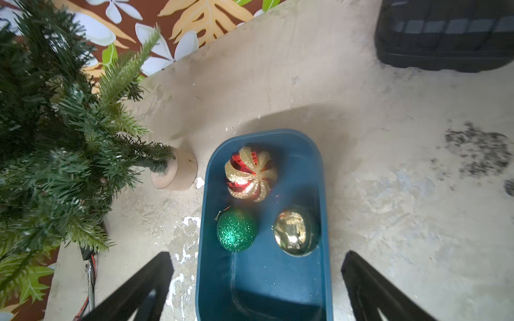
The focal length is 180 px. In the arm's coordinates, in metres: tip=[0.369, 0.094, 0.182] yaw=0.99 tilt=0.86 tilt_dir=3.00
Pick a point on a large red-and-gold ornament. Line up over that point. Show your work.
Large red-and-gold ornament: at (250, 172)
Spot straight below the gripper: (307, 238)
Gap right in the image ≈ -0.059 m
Gap up in the image ≈ 0.073 m
Image right, in the arm's axes = (cos(yaw), sin(yaw)) = (cos(0.99), sin(0.99)) = (0.549, 0.836)
Image up, in the arm's axes = (-sin(yaw), cos(yaw)) = (-0.836, 0.549)
Move = gap right × image right + gap up × image up = -0.059 × (0.549, 0.836) + 0.073 × (-0.836, 0.549) = (-0.093, -0.009) m
New position = tip + move = (0.369, 0.094) + (-0.093, -0.009) = (0.276, 0.085) m
Length of the move = √((-0.093)² + (-0.009)²) = 0.093 m
Already lined up (within 0.02 m)? 0.093 ≥ 0.02, so no
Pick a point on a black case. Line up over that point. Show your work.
Black case: at (431, 35)
Spot straight below the gripper: (307, 238)
Gap right in the image ≈ 0.144 m
Gap up in the image ≈ 0.193 m
Image right, in the arm's axes = (cos(yaw), sin(yaw)) = (cos(0.99), sin(0.99)) = (0.549, 0.836)
Image up, in the arm's axes = (-sin(yaw), cos(yaw)) = (-0.836, 0.549)
Move = gap right × image right + gap up × image up = 0.144 × (0.549, 0.836) + 0.193 × (-0.836, 0.549) = (-0.082, 0.226) m
New position = tip + move = (0.369, 0.094) + (-0.082, 0.226) = (0.287, 0.320) m
Length of the move = √((-0.082)² + 0.226²) = 0.240 m
Already lined up (within 0.02 m)? 0.240 ≥ 0.02, so no
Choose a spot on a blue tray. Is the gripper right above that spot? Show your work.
Blue tray: at (257, 283)
Spot straight below the gripper: (307, 238)
Gap right in the image ≈ -0.084 m
Gap up in the image ≈ -0.065 m
Image right, in the arm's axes = (cos(yaw), sin(yaw)) = (cos(0.99), sin(0.99)) = (0.549, 0.836)
Image up, in the arm's axes = (-sin(yaw), cos(yaw)) = (-0.836, 0.549)
Move = gap right × image right + gap up × image up = -0.084 × (0.549, 0.836) + (-0.065) × (-0.836, 0.549) = (0.008, -0.106) m
New position = tip + move = (0.369, 0.094) + (0.008, -0.106) = (0.377, -0.012) m
Length of the move = √(0.008² + (-0.106)²) = 0.106 m
Lined up (within 0.02 m)? 0.106 ≥ 0.02, so no
